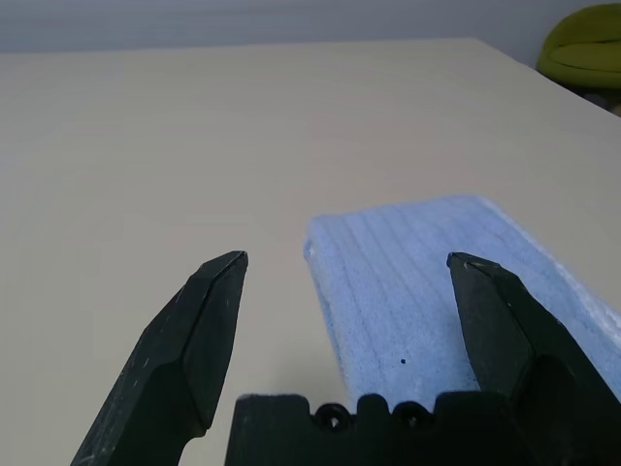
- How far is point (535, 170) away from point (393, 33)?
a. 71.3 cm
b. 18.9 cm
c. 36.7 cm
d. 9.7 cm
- a
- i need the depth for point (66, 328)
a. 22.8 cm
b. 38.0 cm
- a
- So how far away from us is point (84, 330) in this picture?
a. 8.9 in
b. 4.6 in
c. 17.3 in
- a
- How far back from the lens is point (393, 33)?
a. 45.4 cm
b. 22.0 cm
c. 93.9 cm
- c
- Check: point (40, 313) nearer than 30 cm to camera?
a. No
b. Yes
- b
